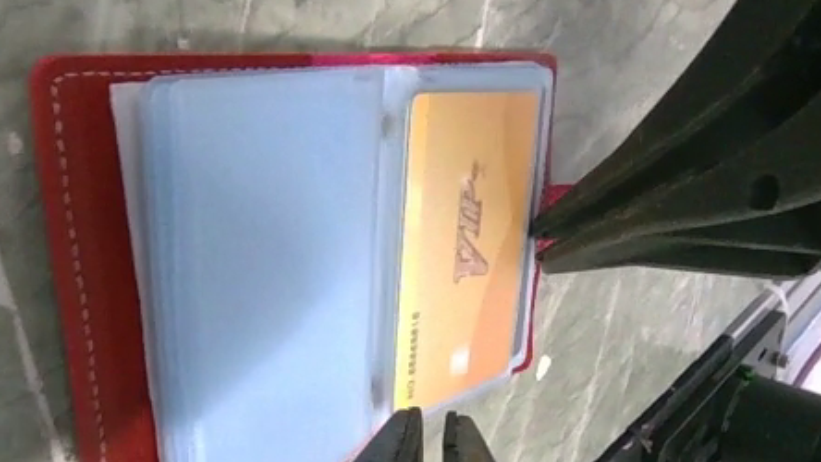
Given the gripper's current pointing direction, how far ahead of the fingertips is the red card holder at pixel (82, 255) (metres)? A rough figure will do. 0.02 metres more.
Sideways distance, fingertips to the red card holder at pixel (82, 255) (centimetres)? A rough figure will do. About 6 centimetres left.
